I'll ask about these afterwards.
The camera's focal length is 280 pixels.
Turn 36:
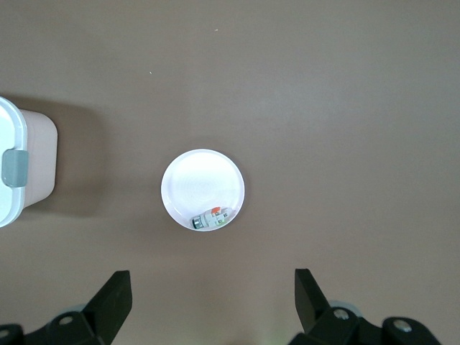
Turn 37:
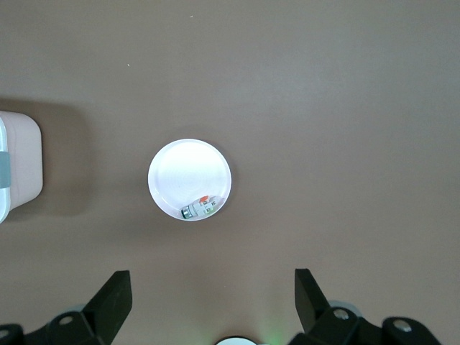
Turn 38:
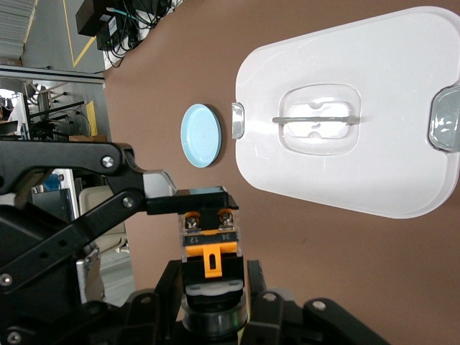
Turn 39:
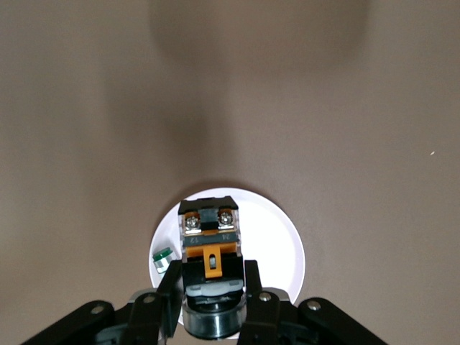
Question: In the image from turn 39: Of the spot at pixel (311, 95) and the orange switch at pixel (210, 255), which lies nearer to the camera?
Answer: orange switch at pixel (210, 255)

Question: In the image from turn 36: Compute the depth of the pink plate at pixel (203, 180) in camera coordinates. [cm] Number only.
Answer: 62.2

